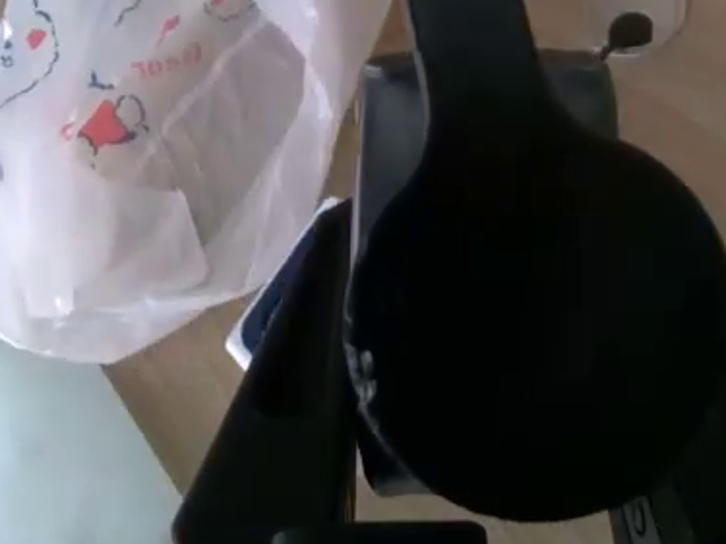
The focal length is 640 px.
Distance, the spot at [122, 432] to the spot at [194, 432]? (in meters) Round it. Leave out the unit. 1.01
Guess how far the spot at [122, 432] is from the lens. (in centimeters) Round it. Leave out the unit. 130
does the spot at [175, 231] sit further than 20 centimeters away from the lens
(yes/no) Yes.
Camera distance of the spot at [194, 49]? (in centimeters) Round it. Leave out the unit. 47
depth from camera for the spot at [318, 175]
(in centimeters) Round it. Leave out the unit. 37
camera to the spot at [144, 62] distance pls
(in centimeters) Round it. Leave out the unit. 46
